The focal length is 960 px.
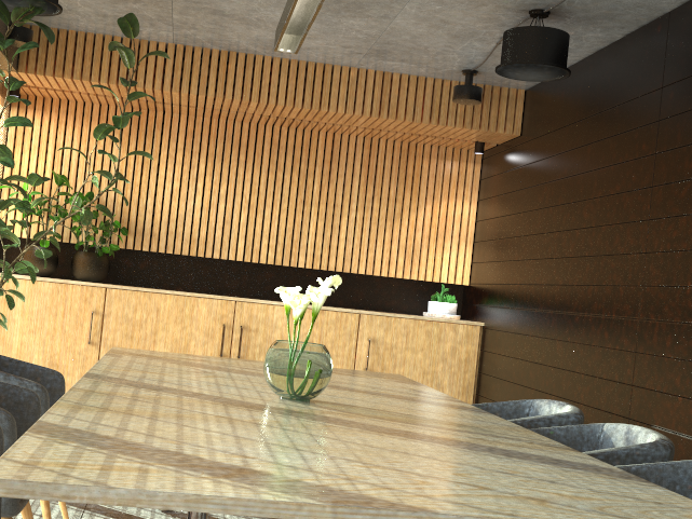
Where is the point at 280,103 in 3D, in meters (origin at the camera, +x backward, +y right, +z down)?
(-8.75, -0.60, -1.43)

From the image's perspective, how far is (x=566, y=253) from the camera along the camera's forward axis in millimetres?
7758

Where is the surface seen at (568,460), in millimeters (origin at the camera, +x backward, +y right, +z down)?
(-3148, 721, 654)

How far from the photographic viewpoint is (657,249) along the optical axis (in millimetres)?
6298

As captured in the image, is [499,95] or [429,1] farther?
[499,95]

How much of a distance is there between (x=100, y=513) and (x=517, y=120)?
5531 millimetres

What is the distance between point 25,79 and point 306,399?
230 inches

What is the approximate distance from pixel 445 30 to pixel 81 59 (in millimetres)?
3269

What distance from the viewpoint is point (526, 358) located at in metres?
8.35

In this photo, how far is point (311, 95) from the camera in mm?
8797

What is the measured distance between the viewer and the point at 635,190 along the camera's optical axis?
6.74m

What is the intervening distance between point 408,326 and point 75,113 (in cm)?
403

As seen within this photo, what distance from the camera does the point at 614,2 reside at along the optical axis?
646 centimetres

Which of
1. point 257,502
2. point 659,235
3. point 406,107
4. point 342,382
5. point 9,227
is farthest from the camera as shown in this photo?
point 406,107

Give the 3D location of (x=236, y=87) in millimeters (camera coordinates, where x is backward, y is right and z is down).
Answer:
(-8681, -991, -1557)

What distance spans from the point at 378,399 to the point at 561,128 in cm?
445

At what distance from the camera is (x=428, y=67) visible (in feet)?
28.3

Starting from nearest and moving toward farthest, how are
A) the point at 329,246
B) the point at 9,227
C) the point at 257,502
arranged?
the point at 257,502 → the point at 9,227 → the point at 329,246

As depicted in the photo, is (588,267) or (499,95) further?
(499,95)

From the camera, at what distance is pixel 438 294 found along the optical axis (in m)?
9.93

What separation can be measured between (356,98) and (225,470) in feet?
22.5

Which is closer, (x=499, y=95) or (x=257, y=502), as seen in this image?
(x=257, y=502)

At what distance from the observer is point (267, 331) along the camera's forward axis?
921 centimetres
